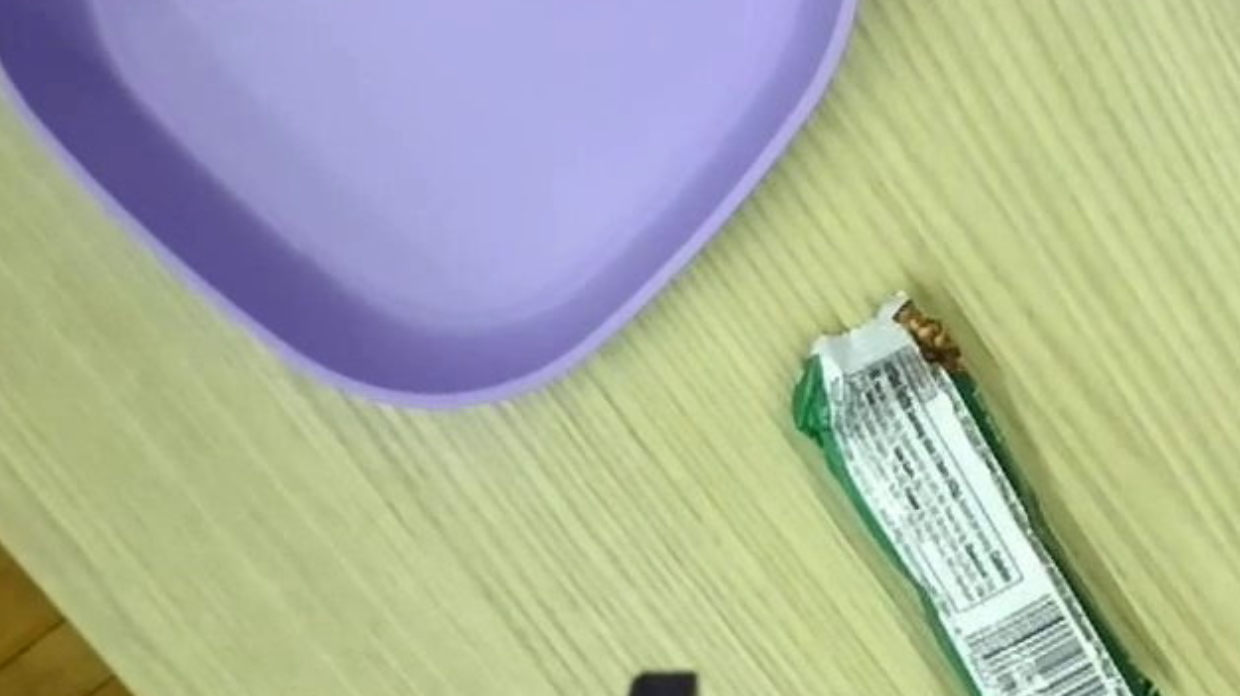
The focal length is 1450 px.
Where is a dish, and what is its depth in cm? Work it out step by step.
Pixel: (473, 119)
Edges: (38, 135), (794, 135)
Span in the image = 794 - 38 = 756 px
True span: about 17.6 cm
Depth = focal length * true span / span in the image = 1450 * 17.6 / 756 = 33.8 cm
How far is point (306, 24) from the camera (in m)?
0.356
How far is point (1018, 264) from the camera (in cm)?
36.5
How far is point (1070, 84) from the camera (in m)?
0.354
